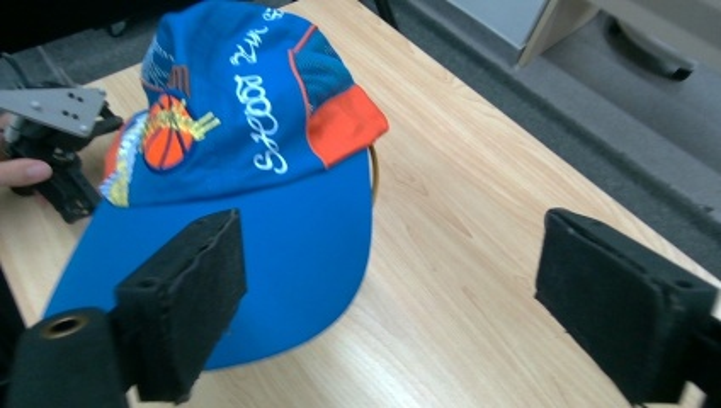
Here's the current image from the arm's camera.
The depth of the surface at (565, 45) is 160.5 cm.
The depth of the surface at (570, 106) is 141.3 cm.
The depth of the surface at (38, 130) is 31.7 cm.
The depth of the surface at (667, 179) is 127.0 cm.
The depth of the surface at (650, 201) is 122.1 cm.
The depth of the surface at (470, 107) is 53.3 cm.
